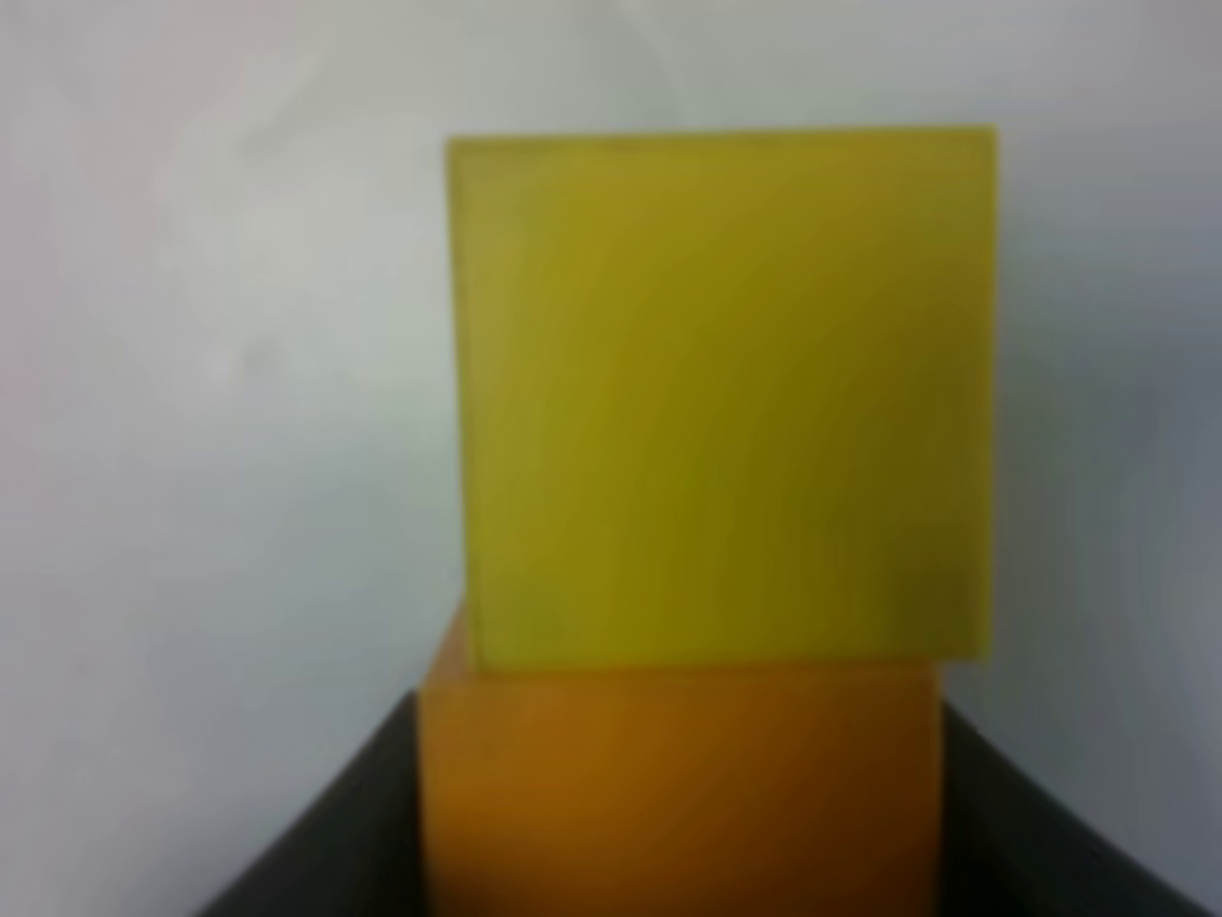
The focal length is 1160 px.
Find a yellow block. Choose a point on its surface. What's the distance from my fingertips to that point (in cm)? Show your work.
Where the fingertips would meet: at (639, 749), depth ≈ 12.0 cm
Yellow block: at (728, 335), depth ≈ 9.7 cm
Ahead = object depth - fingertip depth = 9.7 - 12.0 = -2.3 cm
Right of the fingertips ≈ 0.7 cm
Down from the fingertips ≈ -4.0 cm
Total distance = sqrt(ahead^2 + right^2 + down^2) = sqrt((-2.3)^2 + 0.7^2 + (-4.0)^2) = 4.7 cm
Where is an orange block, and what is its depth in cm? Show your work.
Location: (732, 791)
Edges: (422, 771), (938, 771)
Apparent span = 938 - 422 = 516 px
True span ≈ 4.5 cm
Distance from the camera = focal length * true span / apparent span = 1160 * 4.5 / 516 = 10.1 cm
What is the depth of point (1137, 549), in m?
0.153
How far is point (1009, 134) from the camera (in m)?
0.151
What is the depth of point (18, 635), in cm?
15.3
